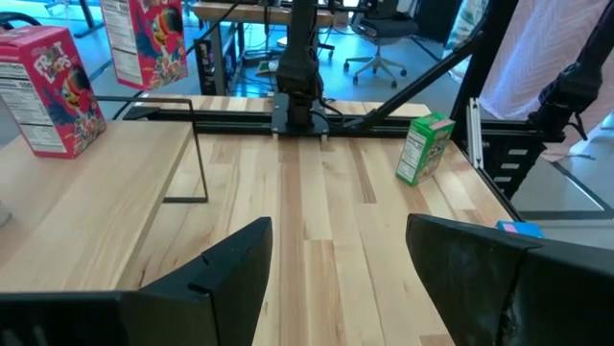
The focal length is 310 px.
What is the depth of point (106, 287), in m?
0.23
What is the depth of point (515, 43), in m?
3.07
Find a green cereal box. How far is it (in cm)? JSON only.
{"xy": [432, 128], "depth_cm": 52.4}
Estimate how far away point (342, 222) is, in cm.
50.6
